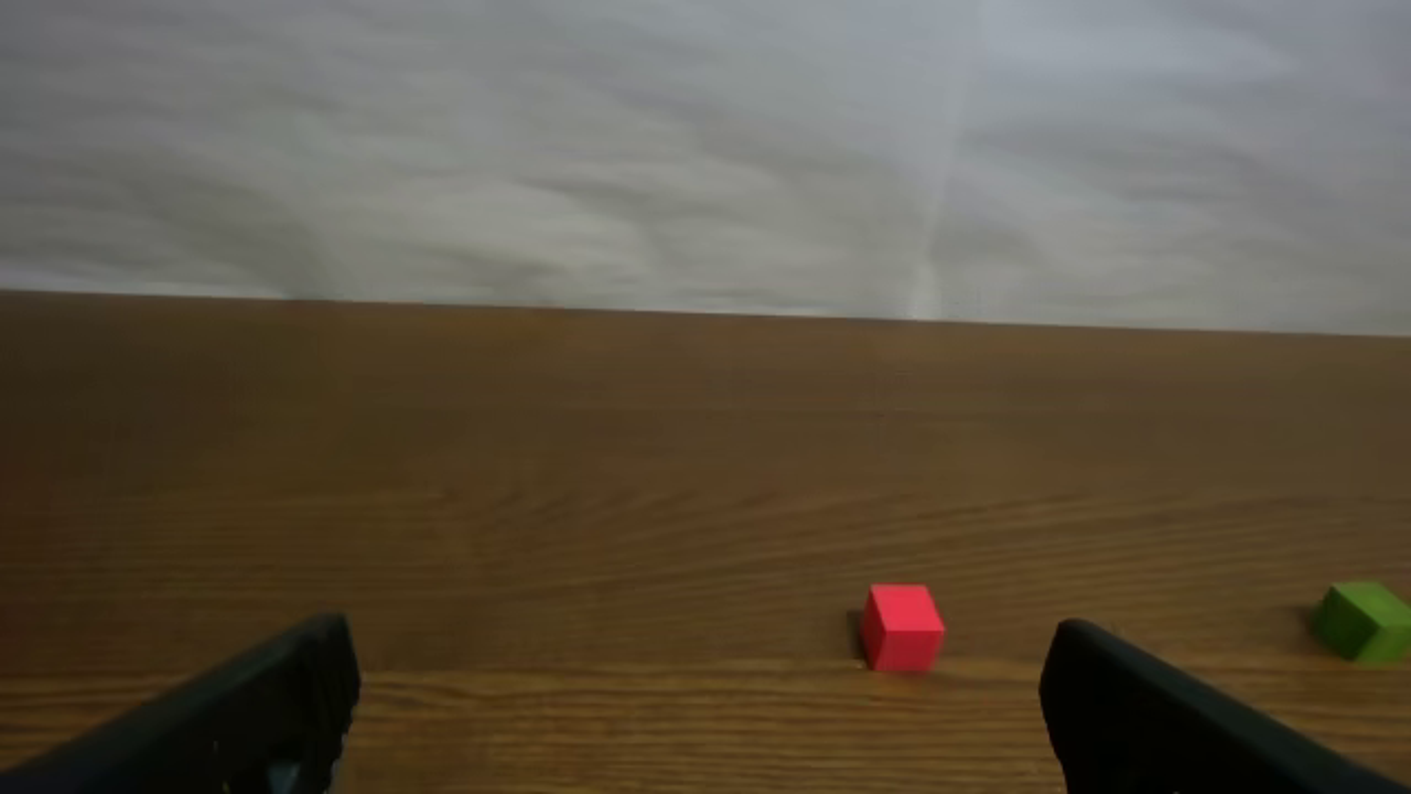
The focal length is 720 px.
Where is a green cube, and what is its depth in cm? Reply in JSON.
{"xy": [1365, 623], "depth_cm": 33.2}
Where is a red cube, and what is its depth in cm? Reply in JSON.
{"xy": [902, 629], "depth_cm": 30.5}
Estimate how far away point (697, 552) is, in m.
0.374
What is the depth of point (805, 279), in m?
0.646
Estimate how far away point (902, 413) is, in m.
0.517
